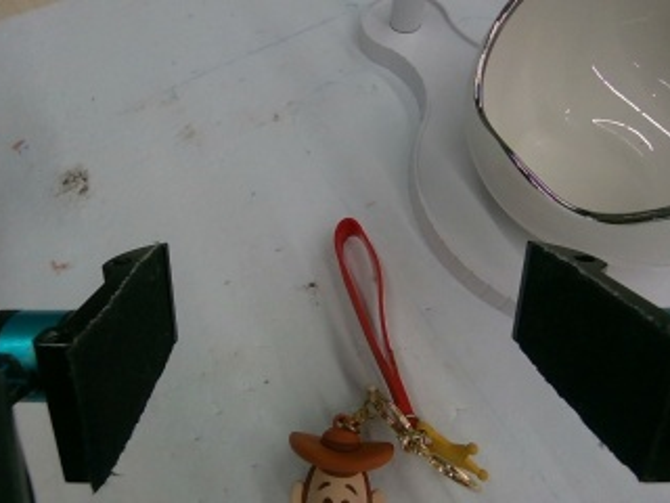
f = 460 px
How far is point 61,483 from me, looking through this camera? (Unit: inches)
7.4in.
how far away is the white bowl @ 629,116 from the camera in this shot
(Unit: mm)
238mm.
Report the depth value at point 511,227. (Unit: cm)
23.0cm.
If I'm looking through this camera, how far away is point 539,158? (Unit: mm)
250mm.
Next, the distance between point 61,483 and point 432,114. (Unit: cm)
26.1cm.
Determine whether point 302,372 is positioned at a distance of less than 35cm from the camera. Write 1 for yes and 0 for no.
1
